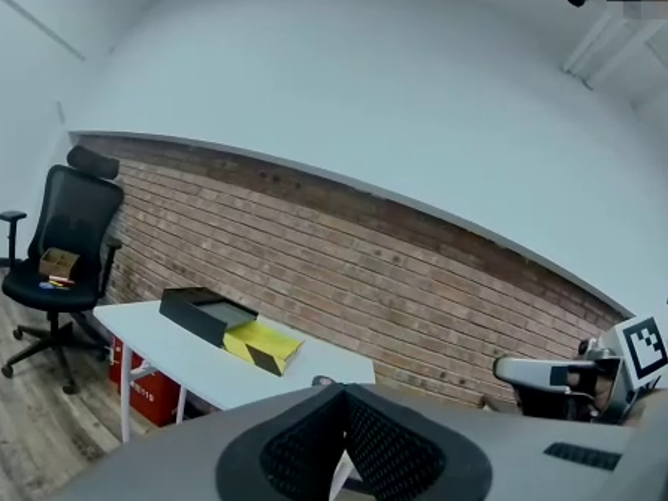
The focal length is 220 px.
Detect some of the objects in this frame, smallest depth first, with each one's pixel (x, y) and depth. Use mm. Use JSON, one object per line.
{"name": "black and yellow box", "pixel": [254, 341], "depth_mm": 692}
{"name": "red box", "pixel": [156, 397], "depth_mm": 830}

